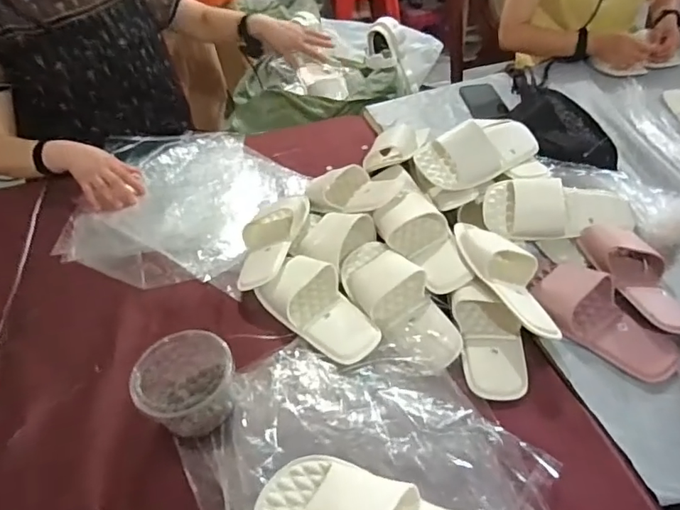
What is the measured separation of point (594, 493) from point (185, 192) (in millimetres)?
795

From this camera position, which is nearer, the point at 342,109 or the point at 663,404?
the point at 663,404

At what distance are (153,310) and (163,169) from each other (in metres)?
0.354

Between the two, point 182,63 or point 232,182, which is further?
point 182,63

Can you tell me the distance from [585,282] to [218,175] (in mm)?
674

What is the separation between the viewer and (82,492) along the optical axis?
59.9 centimetres

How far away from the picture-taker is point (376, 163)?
36.12 inches

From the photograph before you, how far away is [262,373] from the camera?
67.8 cm

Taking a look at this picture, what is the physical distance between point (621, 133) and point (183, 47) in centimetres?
128.9

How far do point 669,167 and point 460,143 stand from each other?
0.387 m

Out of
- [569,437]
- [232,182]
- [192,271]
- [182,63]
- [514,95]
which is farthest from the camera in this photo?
[182,63]

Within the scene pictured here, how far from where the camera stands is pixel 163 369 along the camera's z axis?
1.987ft

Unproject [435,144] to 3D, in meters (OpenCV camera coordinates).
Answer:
(0.158, -0.182, 0.844)

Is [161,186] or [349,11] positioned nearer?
[161,186]

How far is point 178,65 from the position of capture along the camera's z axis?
65.04 inches

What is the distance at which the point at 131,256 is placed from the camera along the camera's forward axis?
2.814 feet

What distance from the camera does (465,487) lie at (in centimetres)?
54.2

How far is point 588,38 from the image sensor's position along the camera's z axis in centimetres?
117.3

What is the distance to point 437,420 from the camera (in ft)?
1.936

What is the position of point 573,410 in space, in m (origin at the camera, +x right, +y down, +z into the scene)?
(0.277, 0.184, 0.599)

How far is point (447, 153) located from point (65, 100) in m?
0.786

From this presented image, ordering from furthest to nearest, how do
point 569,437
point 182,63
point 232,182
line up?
point 182,63, point 232,182, point 569,437

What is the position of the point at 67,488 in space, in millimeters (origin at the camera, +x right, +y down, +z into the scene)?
(-309, 265, 602)
